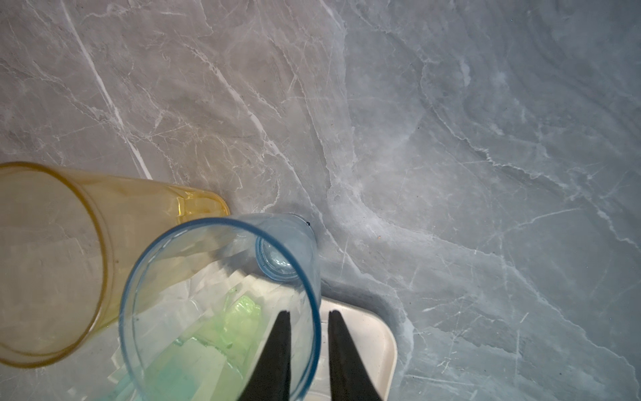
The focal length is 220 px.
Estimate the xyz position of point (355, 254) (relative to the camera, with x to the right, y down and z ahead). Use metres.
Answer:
(0.041, 0.056, 0.222)

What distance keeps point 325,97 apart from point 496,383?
303 mm

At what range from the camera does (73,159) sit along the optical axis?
0.25m

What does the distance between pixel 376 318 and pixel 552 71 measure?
0.27 m

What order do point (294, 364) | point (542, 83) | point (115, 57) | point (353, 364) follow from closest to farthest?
point (353, 364) < point (294, 364) < point (542, 83) < point (115, 57)

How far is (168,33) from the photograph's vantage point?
0.24m

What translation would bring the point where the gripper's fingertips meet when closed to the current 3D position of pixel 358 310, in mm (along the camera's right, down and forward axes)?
(45, 54, 120)

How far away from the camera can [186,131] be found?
0.24 metres

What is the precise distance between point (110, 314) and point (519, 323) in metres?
0.31

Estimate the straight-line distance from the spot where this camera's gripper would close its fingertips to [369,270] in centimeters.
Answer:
14.0

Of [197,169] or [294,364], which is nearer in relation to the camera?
[294,364]

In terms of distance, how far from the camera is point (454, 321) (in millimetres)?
214

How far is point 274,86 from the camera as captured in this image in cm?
22.7

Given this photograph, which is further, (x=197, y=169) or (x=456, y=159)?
(x=197, y=169)

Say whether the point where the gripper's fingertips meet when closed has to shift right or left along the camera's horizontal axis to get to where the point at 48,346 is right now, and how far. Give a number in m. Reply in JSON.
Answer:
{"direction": "left", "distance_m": 0.120}

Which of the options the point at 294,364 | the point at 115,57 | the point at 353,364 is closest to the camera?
the point at 353,364

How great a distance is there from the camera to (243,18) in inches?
9.00

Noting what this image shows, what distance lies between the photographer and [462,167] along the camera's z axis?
212 mm

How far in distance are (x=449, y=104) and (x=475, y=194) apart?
8.3 centimetres

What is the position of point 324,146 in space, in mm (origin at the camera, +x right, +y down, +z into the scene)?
(11, -43, 223)

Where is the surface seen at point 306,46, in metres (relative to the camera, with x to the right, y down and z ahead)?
(-0.006, -0.136, 0.223)

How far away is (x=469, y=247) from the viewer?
0.21 meters

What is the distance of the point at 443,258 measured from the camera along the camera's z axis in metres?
0.21

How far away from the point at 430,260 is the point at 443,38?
19.7 cm

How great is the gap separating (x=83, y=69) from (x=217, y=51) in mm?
153

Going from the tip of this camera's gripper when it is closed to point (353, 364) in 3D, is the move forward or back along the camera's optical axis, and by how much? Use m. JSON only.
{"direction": "back", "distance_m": 0.028}

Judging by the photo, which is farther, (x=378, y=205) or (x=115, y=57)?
(x=115, y=57)
